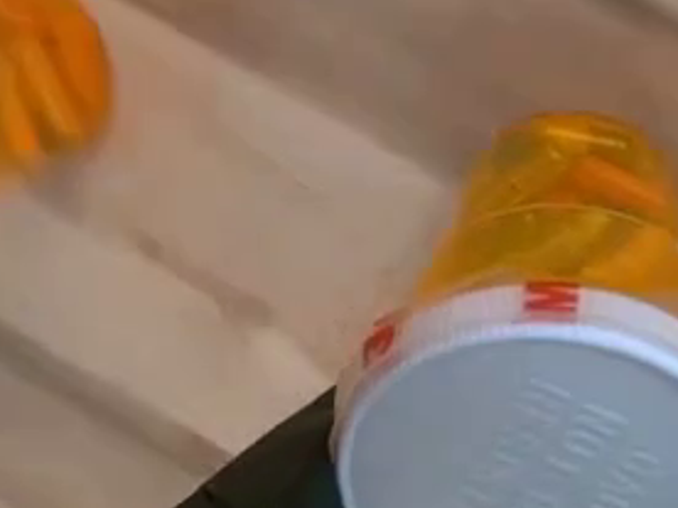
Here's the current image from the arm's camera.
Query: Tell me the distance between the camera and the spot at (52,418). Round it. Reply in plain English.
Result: Roughly 9 in from the viewpoint.
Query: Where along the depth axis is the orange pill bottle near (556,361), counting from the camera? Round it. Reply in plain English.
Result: 3 in.
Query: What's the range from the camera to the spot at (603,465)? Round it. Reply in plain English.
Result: Roughly 3 in.
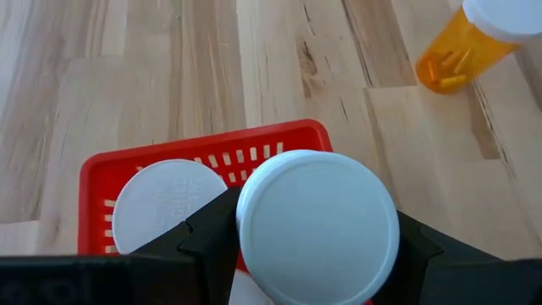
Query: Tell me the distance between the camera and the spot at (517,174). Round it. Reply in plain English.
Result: Roughly 7 in from the viewpoint.
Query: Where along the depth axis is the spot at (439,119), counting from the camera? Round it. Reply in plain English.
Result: 8 in.
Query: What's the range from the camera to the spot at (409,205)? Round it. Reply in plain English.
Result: Roughly 7 in.
